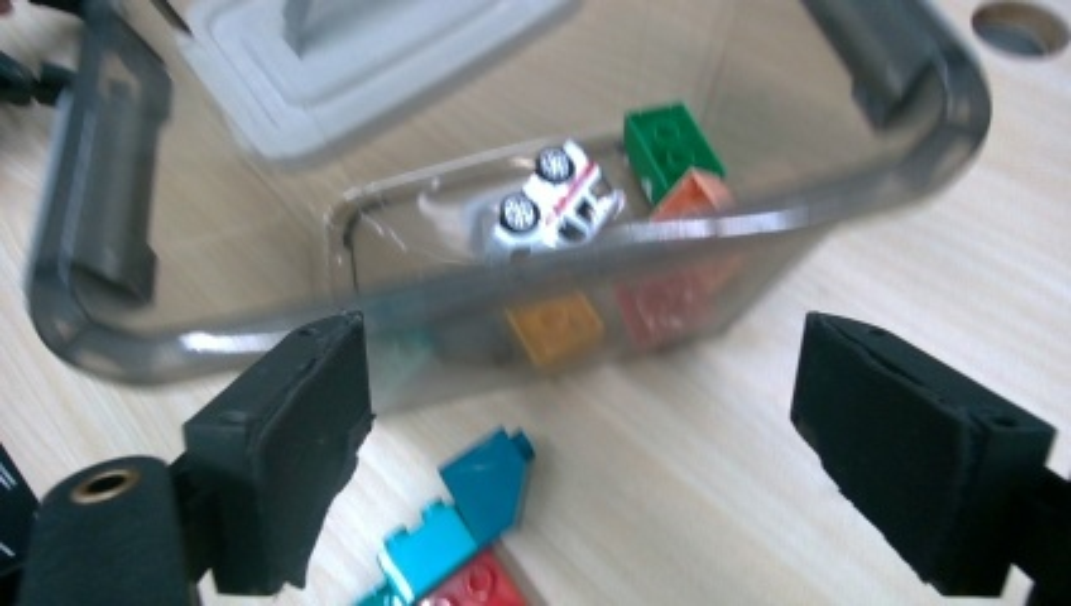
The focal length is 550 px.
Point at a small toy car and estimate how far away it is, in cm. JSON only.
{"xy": [556, 213], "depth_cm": 23.1}
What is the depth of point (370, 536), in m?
0.223
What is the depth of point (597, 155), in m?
0.293
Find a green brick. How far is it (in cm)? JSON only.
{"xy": [668, 147], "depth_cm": 26.2}
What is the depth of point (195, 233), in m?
0.192
